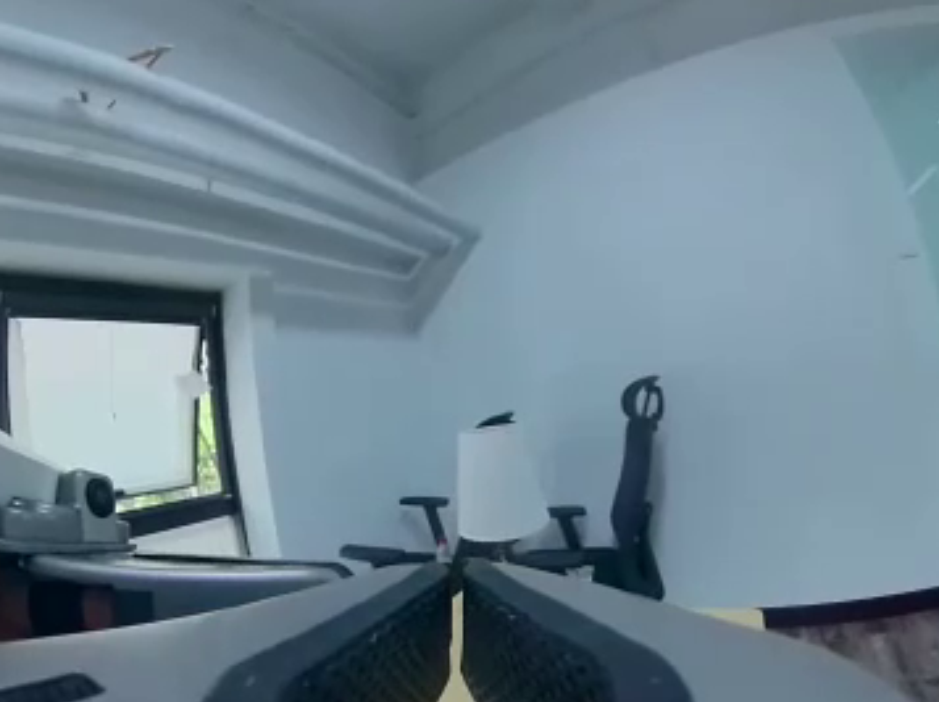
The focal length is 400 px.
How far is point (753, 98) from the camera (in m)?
1.200
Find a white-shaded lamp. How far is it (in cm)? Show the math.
Location: (501, 477)
Edges: (502, 424), (502, 542)
Apparent size = 542 − 424 = 118 px
Actual size ≈ 18.6 cm
Depth = focal length × actual size ÷ apparent size = 400 × 18.6 ÷ 118 = 63.1 cm
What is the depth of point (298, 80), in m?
1.696
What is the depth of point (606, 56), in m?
1.587
